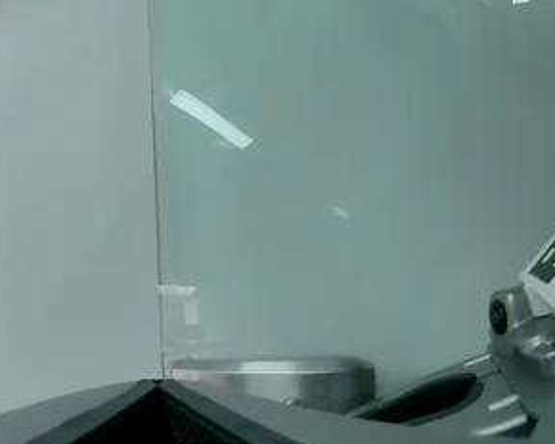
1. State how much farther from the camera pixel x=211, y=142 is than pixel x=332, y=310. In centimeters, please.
Pixel x=211, y=142 is farther by 6.7 centimetres.
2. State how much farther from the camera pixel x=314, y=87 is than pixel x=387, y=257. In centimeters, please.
Pixel x=314, y=87 is farther by 5.8 centimetres.
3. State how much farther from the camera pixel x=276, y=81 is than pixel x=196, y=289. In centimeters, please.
Pixel x=276, y=81 is farther by 5.7 centimetres.
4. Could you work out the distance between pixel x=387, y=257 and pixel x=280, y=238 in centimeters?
That's roughly 10.7 centimetres.
